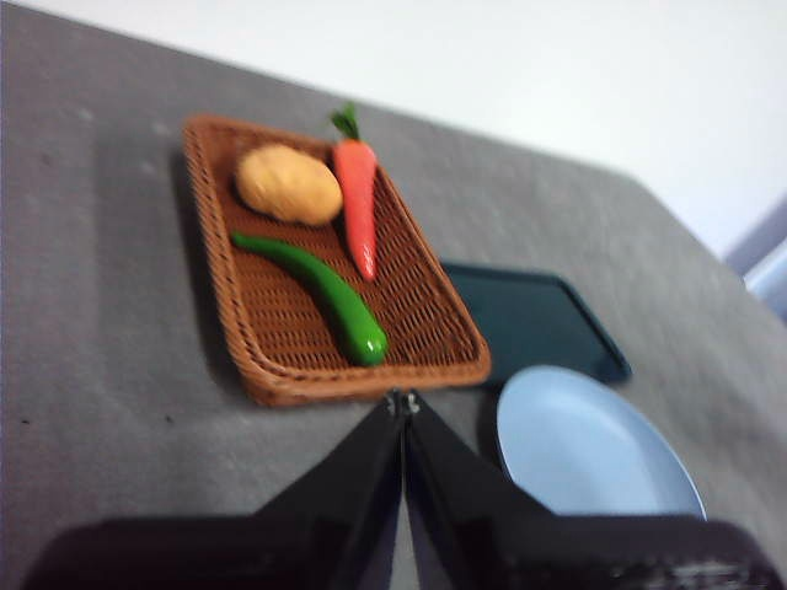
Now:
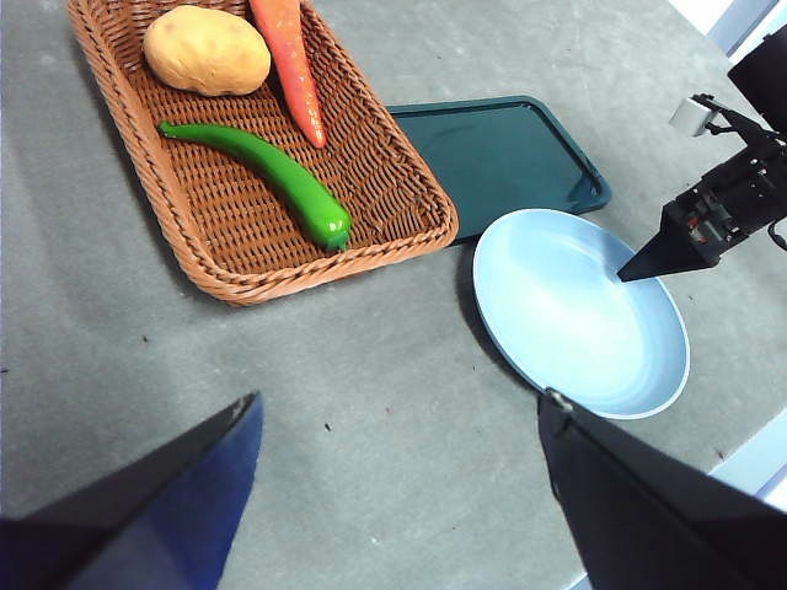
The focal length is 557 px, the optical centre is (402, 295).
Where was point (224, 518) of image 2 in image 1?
on the gripper
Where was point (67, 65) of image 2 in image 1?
[162, 176]
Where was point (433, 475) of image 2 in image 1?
out of view
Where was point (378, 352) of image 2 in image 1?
hidden
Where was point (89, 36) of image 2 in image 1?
[196, 152]
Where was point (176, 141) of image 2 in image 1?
[242, 251]
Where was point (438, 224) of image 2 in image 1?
[470, 359]
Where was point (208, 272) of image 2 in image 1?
[253, 358]
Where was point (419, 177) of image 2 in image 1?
[457, 316]
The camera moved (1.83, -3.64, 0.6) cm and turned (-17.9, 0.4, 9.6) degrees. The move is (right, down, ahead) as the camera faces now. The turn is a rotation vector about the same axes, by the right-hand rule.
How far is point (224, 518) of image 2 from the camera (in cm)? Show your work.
In image 1: it moves with the camera, so can't triangulate
Estimated depth ≈ 10.7 cm
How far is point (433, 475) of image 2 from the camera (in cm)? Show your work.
In image 1: out of view, so can't triangulate
Estimated depth ≈ 35.3 cm
